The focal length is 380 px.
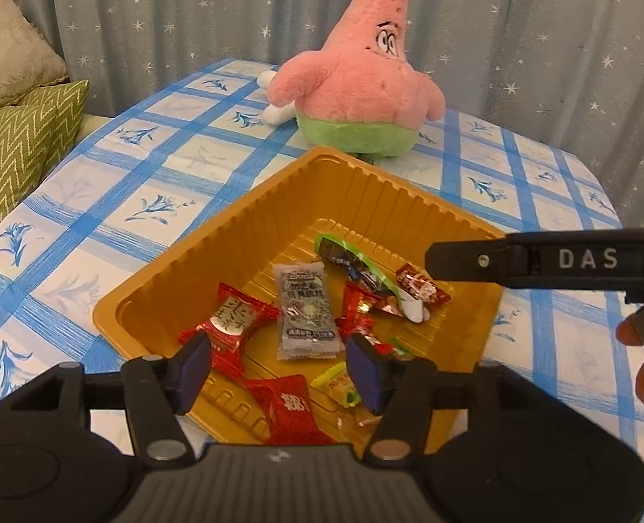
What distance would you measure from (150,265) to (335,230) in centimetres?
19.8

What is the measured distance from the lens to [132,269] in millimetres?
313

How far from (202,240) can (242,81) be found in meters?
0.48

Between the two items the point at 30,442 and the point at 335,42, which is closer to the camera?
the point at 30,442

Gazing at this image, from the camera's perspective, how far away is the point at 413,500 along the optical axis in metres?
0.05

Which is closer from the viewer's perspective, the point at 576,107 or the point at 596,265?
the point at 596,265

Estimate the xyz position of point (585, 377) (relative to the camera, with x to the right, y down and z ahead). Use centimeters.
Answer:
(26.1, 11.4, 29.6)

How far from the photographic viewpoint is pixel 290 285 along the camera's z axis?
0.30m

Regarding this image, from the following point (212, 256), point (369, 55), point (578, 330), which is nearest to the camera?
point (212, 256)

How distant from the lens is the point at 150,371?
0.09m

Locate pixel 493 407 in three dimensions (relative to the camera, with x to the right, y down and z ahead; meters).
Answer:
(0.038, 0.032, 0.073)

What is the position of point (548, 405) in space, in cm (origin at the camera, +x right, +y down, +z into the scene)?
(5.1, 3.2, 7.0)

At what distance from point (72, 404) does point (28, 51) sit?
1187mm

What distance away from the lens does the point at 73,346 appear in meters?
0.25

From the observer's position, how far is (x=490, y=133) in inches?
24.61

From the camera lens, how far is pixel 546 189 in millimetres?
520

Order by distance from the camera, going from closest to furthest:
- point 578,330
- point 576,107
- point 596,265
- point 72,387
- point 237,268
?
point 72,387 < point 596,265 < point 237,268 < point 578,330 < point 576,107

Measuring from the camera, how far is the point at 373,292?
309 mm

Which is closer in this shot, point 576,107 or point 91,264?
point 91,264

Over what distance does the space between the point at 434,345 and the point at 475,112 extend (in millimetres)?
560

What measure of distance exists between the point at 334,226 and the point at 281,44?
1.783 feet

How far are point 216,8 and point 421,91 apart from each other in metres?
0.56

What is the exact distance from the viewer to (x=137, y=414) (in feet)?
0.22
